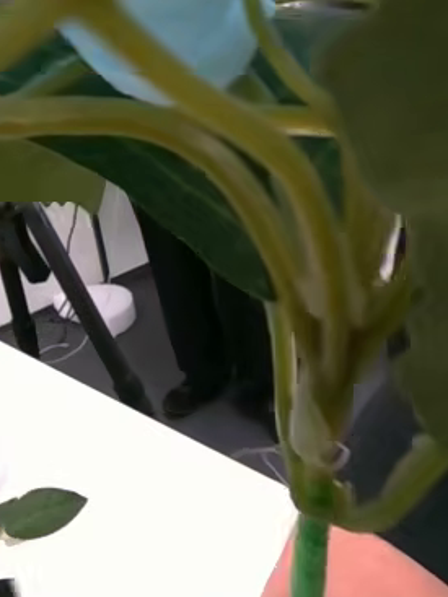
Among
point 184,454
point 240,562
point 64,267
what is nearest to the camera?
point 240,562

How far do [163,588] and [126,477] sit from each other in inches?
5.73

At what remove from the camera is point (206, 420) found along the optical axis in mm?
1916

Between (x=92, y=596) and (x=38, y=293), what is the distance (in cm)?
226.8

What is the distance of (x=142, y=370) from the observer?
2233mm

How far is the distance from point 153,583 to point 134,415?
0.783 ft

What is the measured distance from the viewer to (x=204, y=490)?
616 millimetres

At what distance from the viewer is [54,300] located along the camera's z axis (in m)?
2.717

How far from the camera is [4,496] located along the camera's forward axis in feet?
2.110

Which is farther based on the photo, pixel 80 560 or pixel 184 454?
pixel 184 454

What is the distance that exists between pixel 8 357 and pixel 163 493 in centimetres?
37.8

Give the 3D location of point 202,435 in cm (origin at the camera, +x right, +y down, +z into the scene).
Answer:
(-5.9, 39.1, 185.2)

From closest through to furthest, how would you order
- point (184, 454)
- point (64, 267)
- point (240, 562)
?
point (240, 562) < point (184, 454) < point (64, 267)

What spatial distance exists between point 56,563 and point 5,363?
0.377m

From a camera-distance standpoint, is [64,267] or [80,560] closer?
[80,560]

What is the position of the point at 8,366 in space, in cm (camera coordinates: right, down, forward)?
(-28.3, 9.0, 86.7)

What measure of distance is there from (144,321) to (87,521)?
1.980 m

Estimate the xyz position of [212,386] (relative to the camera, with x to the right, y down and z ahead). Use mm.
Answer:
(-33, 270, 1990)

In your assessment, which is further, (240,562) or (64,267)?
(64,267)

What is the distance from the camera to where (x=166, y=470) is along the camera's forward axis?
0.647 metres

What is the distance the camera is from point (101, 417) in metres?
0.744

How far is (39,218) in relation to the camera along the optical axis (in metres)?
1.134

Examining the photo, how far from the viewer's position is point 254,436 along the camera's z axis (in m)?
1.825
